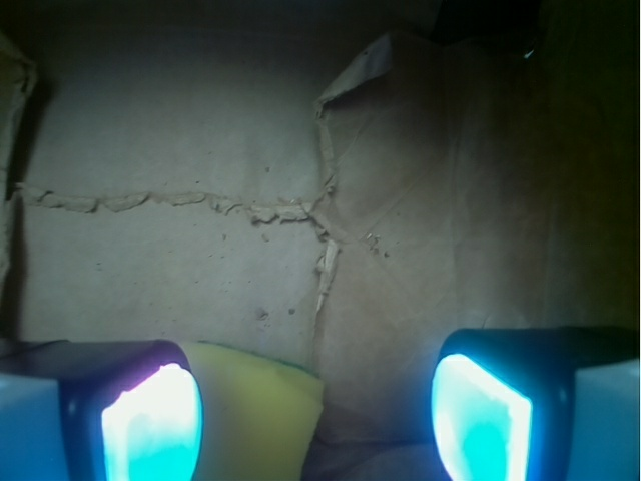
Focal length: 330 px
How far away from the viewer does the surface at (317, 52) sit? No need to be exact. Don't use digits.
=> twelve centimetres
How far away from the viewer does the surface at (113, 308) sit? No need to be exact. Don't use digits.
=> eleven centimetres
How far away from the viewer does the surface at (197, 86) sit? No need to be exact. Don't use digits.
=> twelve centimetres
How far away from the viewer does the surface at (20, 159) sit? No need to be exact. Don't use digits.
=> ten centimetres
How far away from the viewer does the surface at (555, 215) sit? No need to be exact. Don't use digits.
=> ten centimetres
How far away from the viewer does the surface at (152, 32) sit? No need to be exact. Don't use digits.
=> twelve centimetres
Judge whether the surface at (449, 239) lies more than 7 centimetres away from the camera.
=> yep
